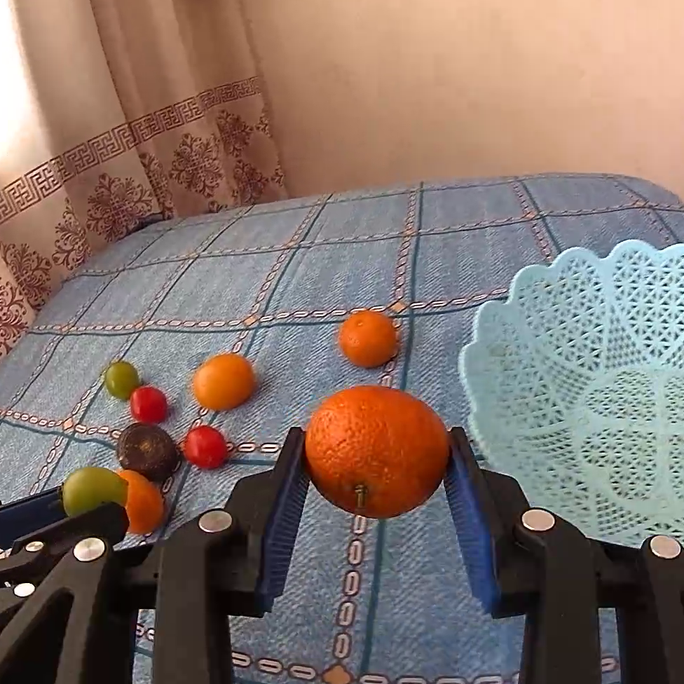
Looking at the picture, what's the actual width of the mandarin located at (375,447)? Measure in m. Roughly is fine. approximately 0.04 m
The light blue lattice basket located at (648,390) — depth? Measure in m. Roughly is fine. approximately 0.21 m
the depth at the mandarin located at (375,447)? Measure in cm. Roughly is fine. approximately 10 cm
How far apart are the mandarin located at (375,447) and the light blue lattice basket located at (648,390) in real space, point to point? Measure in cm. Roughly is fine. approximately 19 cm
